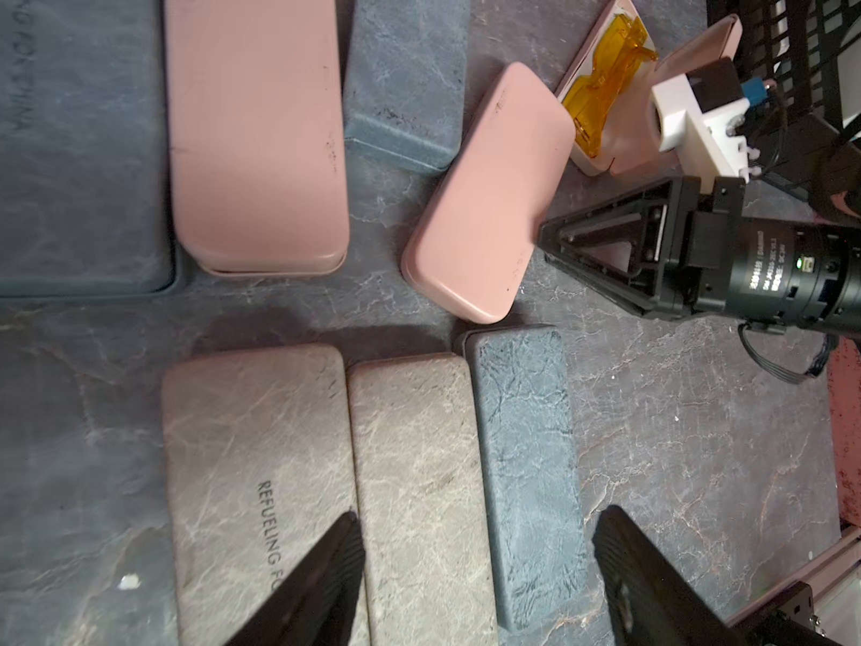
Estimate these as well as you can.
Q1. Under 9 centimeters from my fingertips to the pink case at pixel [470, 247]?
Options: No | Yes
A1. No

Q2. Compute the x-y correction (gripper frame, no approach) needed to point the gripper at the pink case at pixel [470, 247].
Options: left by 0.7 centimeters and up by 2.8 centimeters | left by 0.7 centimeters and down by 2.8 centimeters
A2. left by 0.7 centimeters and up by 2.8 centimeters

